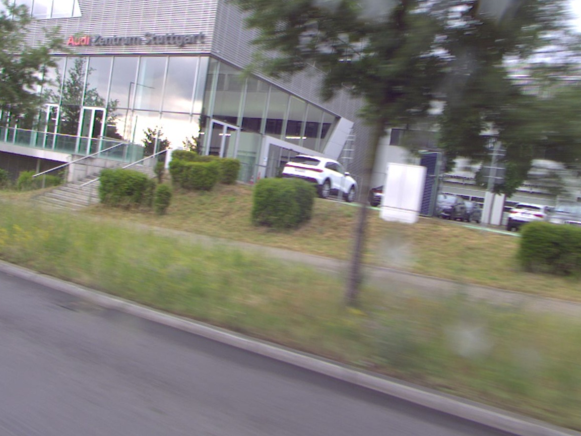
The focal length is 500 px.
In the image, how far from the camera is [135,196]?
17638 mm

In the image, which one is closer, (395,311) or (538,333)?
(538,333)

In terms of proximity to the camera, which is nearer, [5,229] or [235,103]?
[5,229]

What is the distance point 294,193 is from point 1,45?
855 centimetres

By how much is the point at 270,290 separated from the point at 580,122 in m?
4.44

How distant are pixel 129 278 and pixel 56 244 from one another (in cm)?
241

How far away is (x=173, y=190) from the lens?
19740 mm

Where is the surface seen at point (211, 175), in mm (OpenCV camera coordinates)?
(-2950, -1525, 18733)

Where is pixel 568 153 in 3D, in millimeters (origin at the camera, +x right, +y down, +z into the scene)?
(3257, -726, 5725)

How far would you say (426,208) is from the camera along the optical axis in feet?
56.7

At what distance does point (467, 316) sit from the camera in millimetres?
6446

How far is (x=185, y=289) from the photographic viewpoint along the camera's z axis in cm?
714

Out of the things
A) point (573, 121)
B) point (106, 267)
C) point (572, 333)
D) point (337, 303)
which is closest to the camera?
point (573, 121)

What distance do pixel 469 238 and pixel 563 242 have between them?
129 inches

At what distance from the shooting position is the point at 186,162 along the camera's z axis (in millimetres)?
19666

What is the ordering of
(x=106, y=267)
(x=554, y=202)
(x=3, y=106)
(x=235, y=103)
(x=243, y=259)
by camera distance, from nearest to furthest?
1. (x=554, y=202)
2. (x=106, y=267)
3. (x=243, y=259)
4. (x=3, y=106)
5. (x=235, y=103)

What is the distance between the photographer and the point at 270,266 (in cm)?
842

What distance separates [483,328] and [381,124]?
9.41ft

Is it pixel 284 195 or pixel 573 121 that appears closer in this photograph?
pixel 573 121

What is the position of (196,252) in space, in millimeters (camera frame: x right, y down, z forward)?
(-1727, 615, 9213)

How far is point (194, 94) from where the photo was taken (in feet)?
94.0

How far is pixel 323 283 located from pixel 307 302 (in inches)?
48.0

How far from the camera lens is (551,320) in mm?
6028
